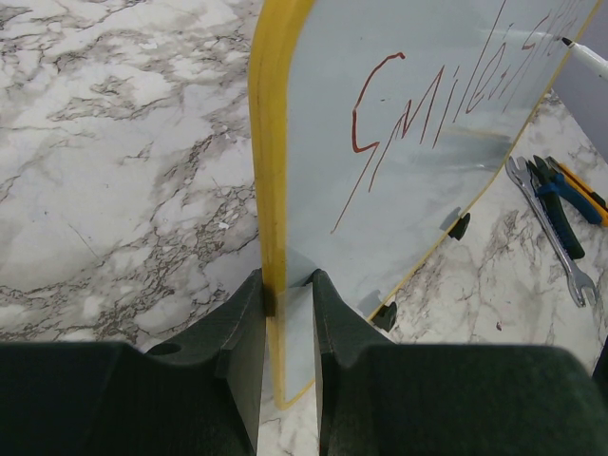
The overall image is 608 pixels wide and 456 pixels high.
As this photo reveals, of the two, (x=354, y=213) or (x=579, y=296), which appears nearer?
(x=354, y=213)

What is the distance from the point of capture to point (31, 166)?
0.262 m

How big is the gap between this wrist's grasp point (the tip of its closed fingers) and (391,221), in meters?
0.070

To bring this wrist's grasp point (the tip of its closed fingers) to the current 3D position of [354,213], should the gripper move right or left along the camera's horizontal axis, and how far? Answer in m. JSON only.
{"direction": "right", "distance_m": 0.025}

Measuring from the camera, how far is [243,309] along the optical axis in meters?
0.102

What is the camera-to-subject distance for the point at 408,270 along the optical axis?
1.063ft

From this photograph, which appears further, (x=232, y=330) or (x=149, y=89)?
(x=149, y=89)

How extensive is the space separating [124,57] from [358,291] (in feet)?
0.925

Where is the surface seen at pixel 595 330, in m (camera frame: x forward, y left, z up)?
(0.482, -0.378, -0.128)

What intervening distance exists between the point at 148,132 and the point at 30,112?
0.267 ft

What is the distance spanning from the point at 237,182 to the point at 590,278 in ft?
1.650

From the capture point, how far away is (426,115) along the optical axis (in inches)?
5.43

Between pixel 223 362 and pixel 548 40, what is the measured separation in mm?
257

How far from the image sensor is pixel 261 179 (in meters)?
0.092

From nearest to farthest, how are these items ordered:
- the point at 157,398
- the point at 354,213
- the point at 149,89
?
the point at 157,398 → the point at 354,213 → the point at 149,89

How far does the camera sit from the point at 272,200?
0.314ft

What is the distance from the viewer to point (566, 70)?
2.099ft

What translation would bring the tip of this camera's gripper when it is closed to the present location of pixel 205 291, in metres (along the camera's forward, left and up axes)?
(0.138, 0.072, -0.026)

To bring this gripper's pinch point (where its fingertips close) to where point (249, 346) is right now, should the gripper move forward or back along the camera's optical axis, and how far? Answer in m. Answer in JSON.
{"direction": "back", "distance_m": 0.056}

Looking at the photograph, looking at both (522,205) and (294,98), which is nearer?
(294,98)

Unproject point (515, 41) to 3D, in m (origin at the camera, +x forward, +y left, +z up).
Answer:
(0.170, -0.096, 0.088)

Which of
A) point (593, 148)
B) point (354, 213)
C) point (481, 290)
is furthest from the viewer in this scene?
point (593, 148)

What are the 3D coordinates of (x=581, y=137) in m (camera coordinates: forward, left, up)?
(0.637, -0.475, 0.165)

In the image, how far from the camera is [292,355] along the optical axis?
195 mm

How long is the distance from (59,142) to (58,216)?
0.058 meters

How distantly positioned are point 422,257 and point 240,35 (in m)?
0.288

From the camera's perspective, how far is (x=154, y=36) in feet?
1.109
